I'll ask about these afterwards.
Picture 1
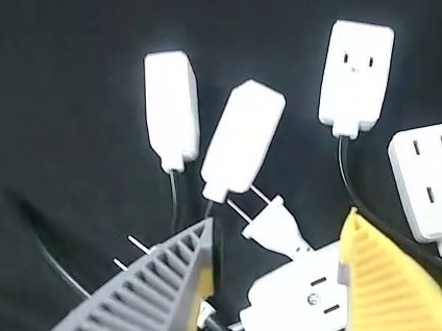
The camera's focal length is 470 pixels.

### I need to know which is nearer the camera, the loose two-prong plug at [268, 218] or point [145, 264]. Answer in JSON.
{"answer": "point [145, 264]"}

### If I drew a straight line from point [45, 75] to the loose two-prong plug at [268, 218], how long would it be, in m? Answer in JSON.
{"answer_m": 0.140}

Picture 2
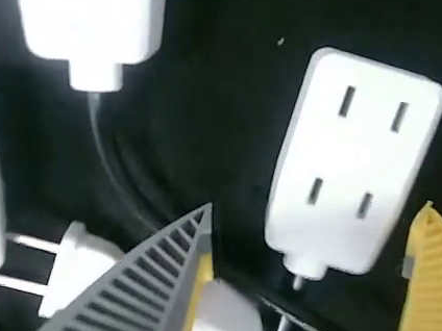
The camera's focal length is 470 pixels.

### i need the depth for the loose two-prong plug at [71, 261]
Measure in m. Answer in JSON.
{"answer_m": 0.126}

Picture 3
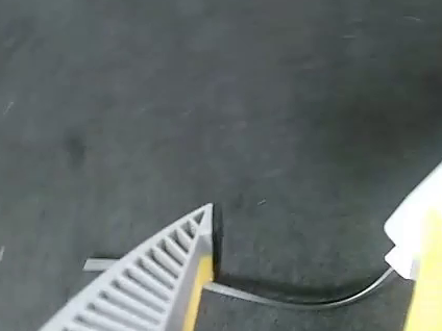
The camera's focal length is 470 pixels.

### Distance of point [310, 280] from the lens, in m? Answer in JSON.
{"answer_m": 0.193}

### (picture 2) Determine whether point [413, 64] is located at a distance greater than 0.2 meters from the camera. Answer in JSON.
{"answer": false}

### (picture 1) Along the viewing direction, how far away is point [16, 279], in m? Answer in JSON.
{"answer_m": 0.230}

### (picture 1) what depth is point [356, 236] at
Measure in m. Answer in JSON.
{"answer_m": 0.120}

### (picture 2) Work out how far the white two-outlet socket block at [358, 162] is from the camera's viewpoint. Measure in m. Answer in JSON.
{"answer_m": 0.110}

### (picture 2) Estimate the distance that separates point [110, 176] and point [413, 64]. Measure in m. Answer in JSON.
{"answer_m": 0.084}

